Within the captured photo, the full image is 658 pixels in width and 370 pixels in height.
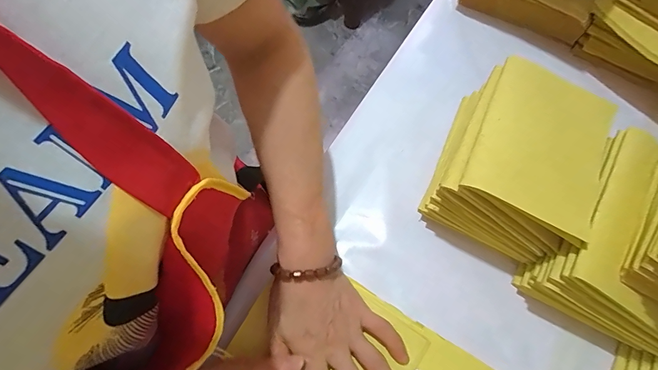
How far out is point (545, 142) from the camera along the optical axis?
366mm

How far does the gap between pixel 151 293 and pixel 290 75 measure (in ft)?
0.640

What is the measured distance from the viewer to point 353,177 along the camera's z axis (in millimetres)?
439

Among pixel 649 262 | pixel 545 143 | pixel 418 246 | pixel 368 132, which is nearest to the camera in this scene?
pixel 649 262

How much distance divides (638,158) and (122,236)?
0.412 metres

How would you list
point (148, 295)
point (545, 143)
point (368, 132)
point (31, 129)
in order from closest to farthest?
point (31, 129) < point (148, 295) < point (545, 143) < point (368, 132)

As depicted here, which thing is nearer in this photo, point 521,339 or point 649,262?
point 649,262

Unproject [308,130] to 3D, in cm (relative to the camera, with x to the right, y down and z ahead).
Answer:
(-1.7, -4.7, 33.2)

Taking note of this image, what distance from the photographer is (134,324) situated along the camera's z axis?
0.187 meters

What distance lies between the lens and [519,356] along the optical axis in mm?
373

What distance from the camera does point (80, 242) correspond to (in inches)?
5.85

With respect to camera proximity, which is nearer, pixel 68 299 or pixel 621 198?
pixel 68 299

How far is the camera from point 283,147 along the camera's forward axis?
0.323 meters

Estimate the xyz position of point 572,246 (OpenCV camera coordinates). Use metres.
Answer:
(0.202, 0.051, 0.322)

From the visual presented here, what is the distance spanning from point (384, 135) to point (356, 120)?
0.125 ft

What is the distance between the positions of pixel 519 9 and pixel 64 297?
55.4 cm

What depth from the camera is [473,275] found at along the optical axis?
0.402 meters

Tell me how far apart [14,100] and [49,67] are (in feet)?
0.069

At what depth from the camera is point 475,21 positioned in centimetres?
52.7

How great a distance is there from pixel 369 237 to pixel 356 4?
4.979ft

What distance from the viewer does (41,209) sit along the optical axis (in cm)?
14.1

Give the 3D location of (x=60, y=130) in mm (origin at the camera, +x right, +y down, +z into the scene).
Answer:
(-97, -20, 140)
